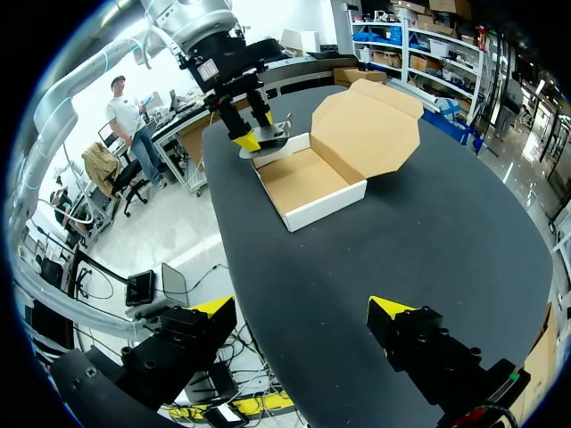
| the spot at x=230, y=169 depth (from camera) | 423 mm |
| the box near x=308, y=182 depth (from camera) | 351 mm |
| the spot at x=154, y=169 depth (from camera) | 1766 mm |
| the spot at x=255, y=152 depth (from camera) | 262 mm |
